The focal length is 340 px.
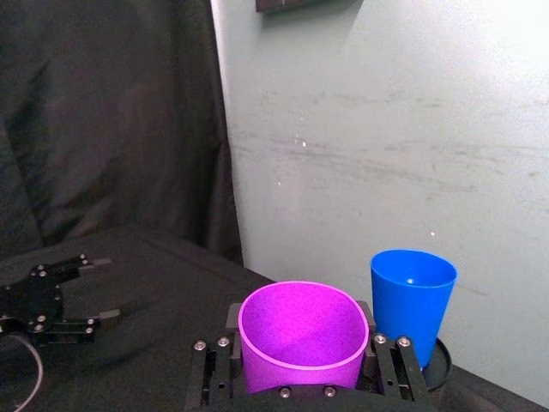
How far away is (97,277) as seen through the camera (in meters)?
0.603

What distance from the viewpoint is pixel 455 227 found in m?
0.612

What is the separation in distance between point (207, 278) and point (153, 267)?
0.118 metres

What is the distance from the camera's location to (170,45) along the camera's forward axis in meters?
0.805

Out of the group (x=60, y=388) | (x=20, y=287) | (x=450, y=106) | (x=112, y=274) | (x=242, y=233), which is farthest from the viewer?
(x=242, y=233)

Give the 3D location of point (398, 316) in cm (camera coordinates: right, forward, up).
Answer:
(9.3, 25.0, -8.2)

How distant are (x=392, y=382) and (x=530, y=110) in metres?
0.541

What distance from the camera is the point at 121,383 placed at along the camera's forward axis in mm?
380

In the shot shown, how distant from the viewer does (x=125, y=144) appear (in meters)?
0.786

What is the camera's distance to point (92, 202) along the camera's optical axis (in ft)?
2.552

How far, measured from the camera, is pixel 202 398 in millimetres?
118

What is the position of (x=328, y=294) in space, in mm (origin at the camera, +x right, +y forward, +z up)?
(26, 157, -41)

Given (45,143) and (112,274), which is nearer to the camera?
(112,274)

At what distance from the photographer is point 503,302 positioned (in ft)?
1.932

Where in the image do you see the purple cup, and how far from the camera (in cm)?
(300, 336), 16.5 cm

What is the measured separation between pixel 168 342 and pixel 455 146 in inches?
21.63

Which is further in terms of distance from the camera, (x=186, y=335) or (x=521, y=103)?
(x=521, y=103)

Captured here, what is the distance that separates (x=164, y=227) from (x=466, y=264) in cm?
70.6
